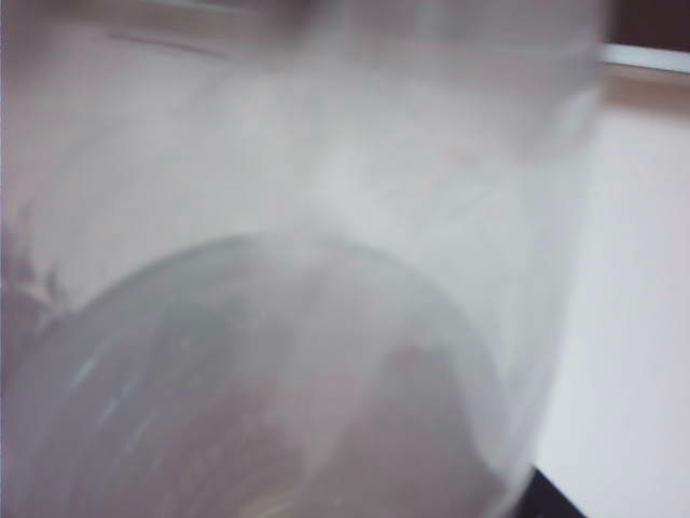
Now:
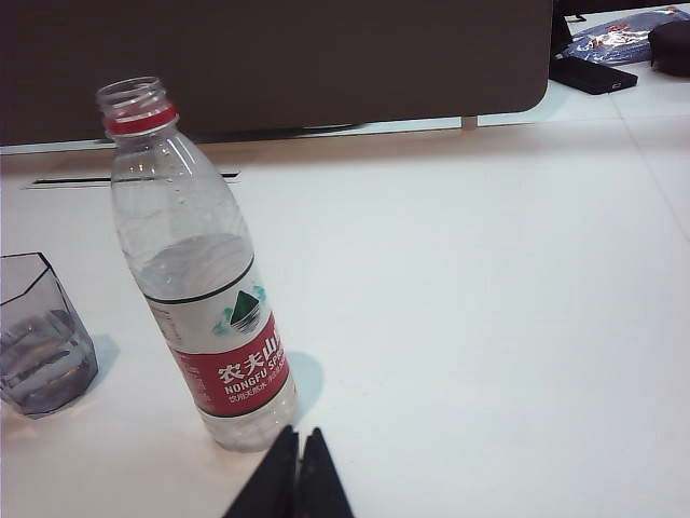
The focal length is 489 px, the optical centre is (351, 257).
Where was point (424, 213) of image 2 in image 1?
out of view
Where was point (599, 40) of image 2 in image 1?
out of view
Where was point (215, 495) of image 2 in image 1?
out of view
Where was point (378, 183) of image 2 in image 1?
[602, 144]
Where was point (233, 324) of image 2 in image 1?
out of view
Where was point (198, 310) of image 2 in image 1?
out of view
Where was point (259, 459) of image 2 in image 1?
out of view
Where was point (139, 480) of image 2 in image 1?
out of view
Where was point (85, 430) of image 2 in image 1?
out of view
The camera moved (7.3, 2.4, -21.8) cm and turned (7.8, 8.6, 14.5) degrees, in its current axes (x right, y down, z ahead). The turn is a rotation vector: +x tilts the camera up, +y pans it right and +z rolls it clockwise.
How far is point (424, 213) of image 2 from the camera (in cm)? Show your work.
Match in image 1: out of view, so can't triangulate
Depth by eye ≈ 53.5 cm
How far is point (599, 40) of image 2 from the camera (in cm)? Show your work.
Match in image 1: out of view, so can't triangulate
Depth by eye ≈ 86.4 cm
